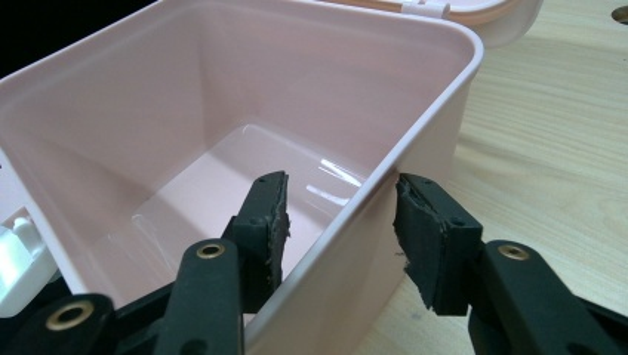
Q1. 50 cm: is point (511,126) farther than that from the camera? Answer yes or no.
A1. no

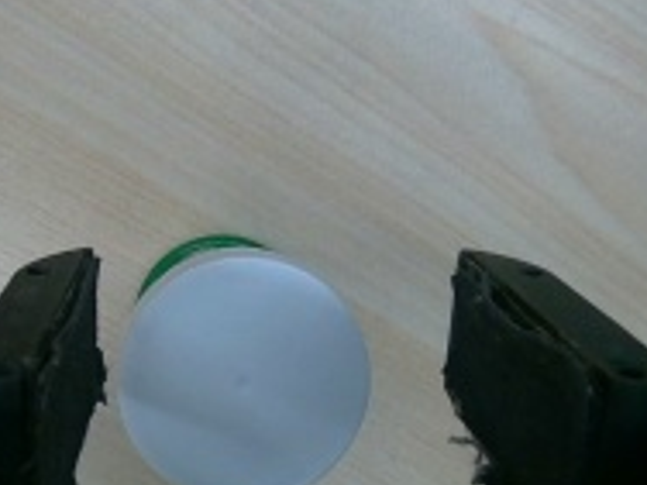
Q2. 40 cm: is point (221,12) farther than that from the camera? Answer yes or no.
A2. no

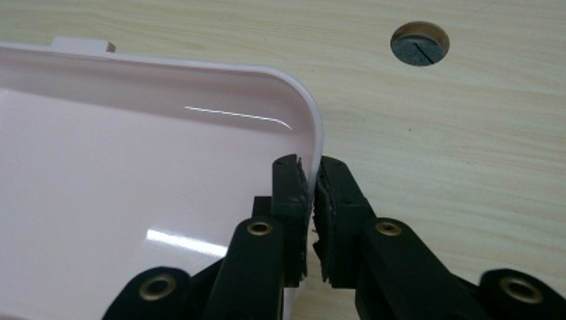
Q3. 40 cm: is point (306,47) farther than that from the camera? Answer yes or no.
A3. no

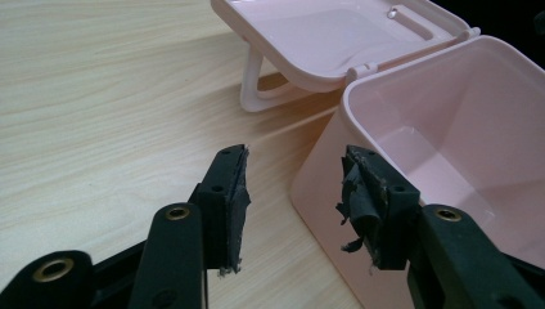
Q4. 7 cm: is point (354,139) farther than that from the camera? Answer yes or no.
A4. yes

